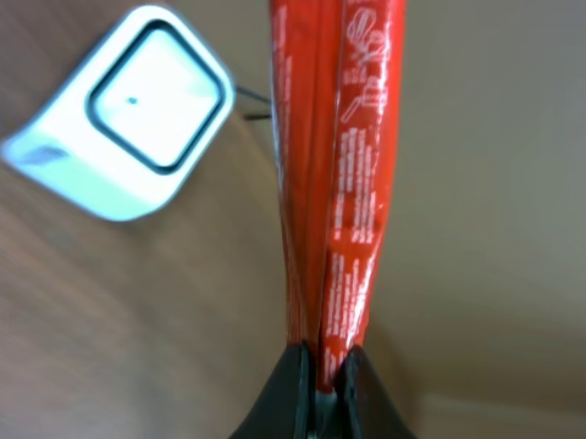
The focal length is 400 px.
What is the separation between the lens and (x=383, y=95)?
0.249 ft

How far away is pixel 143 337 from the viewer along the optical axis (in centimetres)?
32.9

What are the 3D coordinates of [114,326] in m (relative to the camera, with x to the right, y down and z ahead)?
(-0.134, 0.081, 0.310)

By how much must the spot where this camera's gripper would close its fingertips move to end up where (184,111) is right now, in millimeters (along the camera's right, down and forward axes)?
(-82, -109, 186)

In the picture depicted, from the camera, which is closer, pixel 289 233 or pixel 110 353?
pixel 289 233

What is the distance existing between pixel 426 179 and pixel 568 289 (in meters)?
0.23

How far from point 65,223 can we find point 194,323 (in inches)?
5.62

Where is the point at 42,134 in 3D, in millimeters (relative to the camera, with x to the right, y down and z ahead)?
(-139, -47, 231)

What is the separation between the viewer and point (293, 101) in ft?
0.27

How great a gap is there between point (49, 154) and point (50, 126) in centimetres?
2.1

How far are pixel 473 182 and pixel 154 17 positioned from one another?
31.0 cm

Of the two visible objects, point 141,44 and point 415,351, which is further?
point 415,351

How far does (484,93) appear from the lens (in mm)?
315

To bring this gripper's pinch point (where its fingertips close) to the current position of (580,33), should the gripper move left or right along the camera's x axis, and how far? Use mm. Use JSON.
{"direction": "right", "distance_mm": 192}

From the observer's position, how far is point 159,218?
351 mm

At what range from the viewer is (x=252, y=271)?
17.43 inches

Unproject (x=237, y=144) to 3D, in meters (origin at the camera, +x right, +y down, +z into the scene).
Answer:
(-0.059, -0.082, 0.438)

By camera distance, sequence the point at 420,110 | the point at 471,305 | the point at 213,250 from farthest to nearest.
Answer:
1. the point at 471,305
2. the point at 213,250
3. the point at 420,110

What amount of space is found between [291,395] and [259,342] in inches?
15.38

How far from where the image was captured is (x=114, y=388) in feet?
1.00

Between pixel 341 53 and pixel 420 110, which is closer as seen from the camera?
pixel 341 53

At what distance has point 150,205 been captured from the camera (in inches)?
11.03

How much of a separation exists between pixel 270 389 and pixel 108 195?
0.784 ft

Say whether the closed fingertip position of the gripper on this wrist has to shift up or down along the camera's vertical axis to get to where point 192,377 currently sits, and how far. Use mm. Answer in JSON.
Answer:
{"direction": "down", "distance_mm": 108}

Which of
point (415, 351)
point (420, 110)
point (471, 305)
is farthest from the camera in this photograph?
point (415, 351)

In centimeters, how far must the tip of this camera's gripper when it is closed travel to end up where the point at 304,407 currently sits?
2.6

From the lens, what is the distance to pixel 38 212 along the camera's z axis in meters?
0.28
